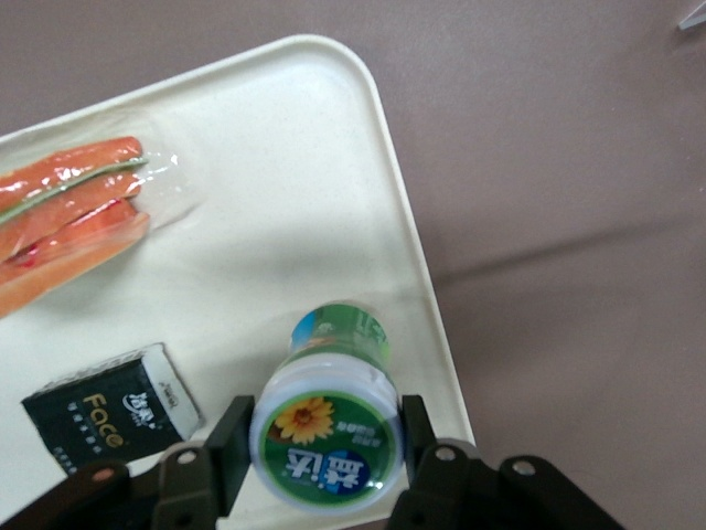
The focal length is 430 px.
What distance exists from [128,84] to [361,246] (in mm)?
142

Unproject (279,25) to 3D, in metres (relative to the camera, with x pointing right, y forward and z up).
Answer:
(-0.038, 0.204, 0.116)

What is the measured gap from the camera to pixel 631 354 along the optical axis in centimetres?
24.1

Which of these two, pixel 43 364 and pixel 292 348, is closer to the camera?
pixel 292 348

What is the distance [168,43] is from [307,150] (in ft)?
0.277

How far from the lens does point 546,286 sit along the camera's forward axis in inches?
9.15

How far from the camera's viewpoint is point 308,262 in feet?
0.749

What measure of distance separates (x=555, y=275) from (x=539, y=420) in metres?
0.089

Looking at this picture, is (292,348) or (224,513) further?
(292,348)

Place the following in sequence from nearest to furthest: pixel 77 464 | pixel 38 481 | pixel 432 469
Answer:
1. pixel 432 469
2. pixel 77 464
3. pixel 38 481

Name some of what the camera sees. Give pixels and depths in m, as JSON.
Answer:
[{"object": "green gum", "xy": [325, 431], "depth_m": 0.140}, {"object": "tray", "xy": [275, 167], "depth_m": 0.217}]

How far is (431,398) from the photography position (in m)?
0.245

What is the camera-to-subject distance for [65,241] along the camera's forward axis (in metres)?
0.177

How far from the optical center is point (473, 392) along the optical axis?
0.813ft

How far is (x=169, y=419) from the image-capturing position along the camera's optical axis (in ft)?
0.725

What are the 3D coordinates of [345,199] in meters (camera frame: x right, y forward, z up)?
(-0.006, 0.220, 0.034)

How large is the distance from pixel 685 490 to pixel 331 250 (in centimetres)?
26.5

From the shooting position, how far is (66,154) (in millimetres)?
177
